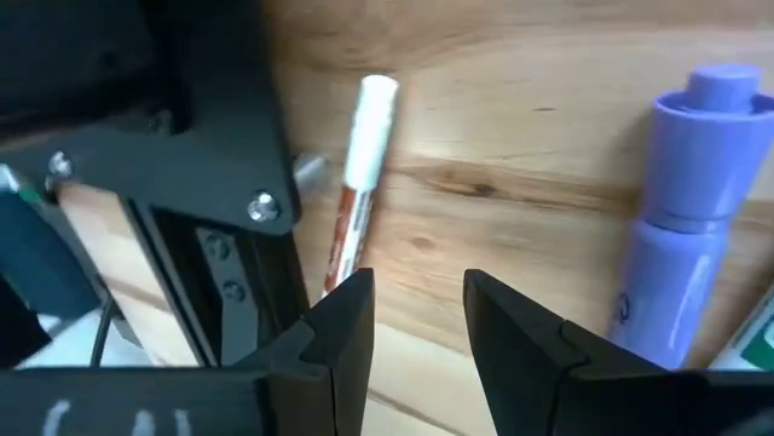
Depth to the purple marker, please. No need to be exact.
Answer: 62 mm from the camera.
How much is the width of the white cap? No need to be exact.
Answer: 10 mm or so.
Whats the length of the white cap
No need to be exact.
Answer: I make the white cap about 32 mm.
